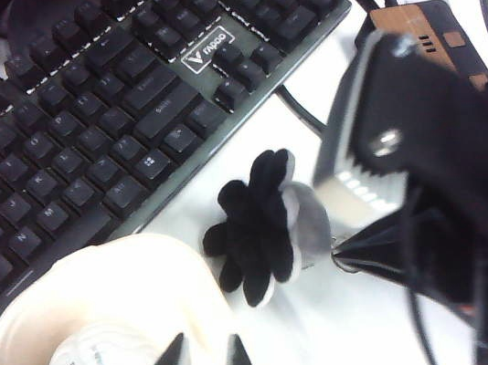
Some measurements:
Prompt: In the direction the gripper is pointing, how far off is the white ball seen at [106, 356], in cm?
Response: Still 6.8 centimeters.

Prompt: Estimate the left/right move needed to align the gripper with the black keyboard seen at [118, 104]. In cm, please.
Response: Estimate: 7.6 centimeters to the left.

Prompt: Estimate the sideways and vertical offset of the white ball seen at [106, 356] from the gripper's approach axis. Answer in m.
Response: It's 0.060 meters to the left and 0.095 meters down.

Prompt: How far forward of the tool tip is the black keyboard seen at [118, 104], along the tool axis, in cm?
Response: That'd be 18.9 centimeters.

